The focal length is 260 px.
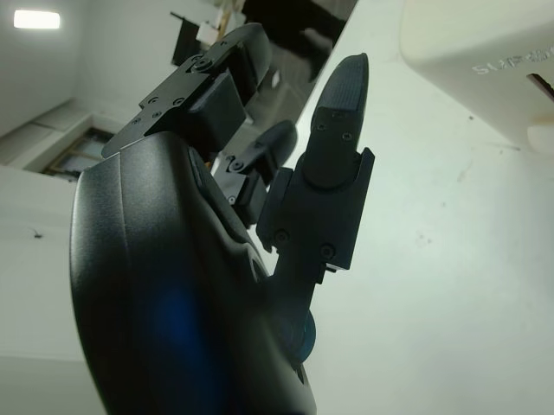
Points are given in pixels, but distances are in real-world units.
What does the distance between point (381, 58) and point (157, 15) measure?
3.655m

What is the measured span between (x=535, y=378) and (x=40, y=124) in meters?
4.576

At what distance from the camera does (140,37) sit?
10.415 ft

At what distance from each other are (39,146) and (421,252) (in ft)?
13.412

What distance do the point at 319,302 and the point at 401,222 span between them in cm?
15.7

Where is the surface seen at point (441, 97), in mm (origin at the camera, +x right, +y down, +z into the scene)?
(179, -109, 269)

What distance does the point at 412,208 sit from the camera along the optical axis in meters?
0.266

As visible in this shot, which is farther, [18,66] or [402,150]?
[18,66]

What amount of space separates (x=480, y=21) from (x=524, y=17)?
0.055 feet

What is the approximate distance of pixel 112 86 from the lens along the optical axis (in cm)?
352.6

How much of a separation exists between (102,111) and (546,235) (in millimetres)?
4609

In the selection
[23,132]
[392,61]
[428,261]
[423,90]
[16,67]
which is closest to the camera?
[428,261]

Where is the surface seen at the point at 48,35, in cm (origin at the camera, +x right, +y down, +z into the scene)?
(-247.2, -185.4, 278.6)

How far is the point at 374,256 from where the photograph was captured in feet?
0.960

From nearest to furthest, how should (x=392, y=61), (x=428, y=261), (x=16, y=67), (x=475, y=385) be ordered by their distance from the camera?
(x=475, y=385)
(x=428, y=261)
(x=392, y=61)
(x=16, y=67)

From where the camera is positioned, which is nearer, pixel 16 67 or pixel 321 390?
pixel 321 390

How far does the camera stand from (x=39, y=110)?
3234 mm

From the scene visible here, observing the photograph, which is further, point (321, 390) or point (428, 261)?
point (321, 390)

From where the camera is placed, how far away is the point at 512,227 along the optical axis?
0.190 meters

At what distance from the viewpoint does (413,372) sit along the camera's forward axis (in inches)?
8.88

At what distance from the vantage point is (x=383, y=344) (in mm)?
257

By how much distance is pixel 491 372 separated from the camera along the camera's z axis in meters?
0.178

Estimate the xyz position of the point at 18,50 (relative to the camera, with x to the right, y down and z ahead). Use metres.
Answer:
(-2.622, -1.568, 2.573)
